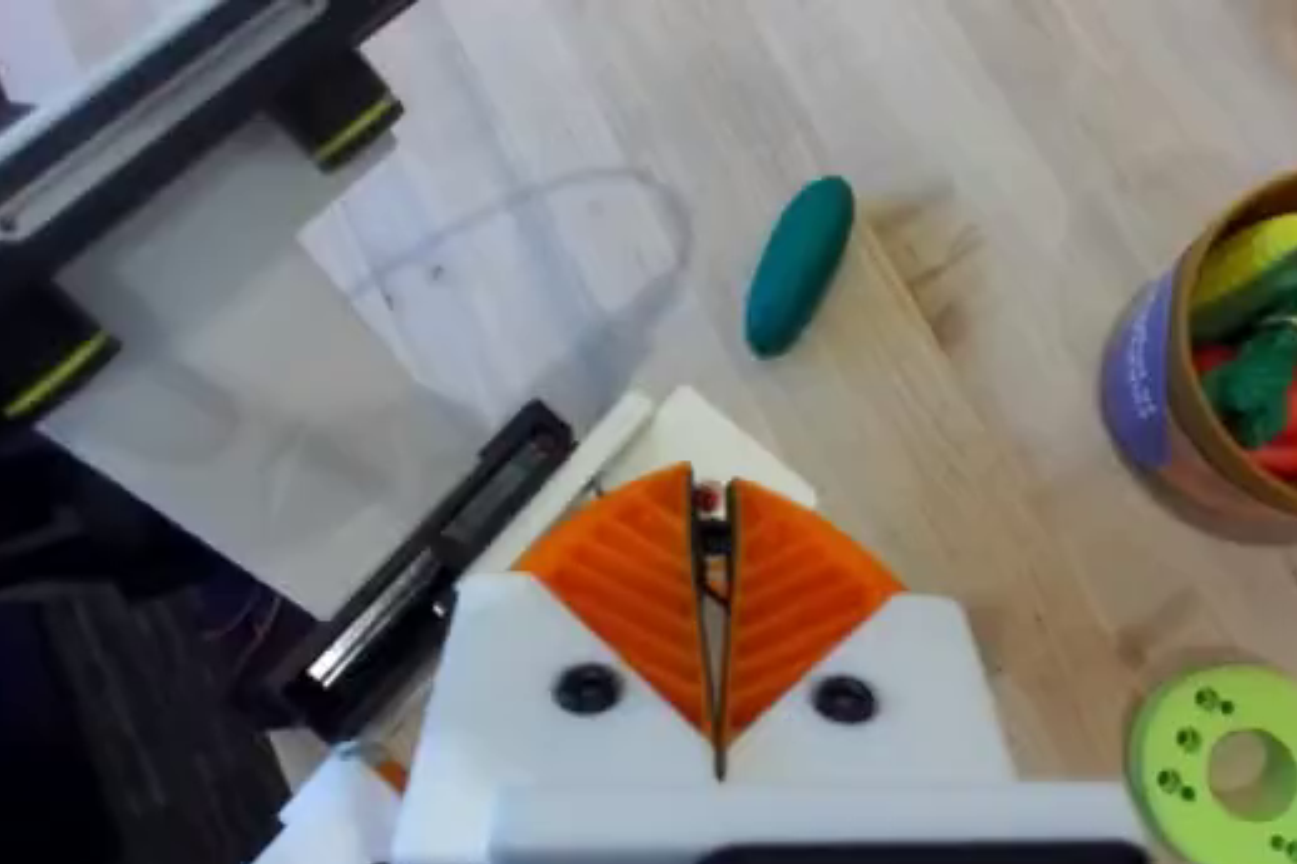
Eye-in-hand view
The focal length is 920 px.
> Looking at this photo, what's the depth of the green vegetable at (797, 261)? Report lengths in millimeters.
414 mm or so.
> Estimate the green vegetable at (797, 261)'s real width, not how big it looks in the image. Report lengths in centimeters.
3.3 cm
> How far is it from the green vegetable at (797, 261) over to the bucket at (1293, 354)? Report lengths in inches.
About 7.9 in.
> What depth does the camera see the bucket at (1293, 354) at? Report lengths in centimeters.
Somewhere near 35.2 cm.
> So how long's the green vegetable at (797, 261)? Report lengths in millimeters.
Estimated 92 mm.
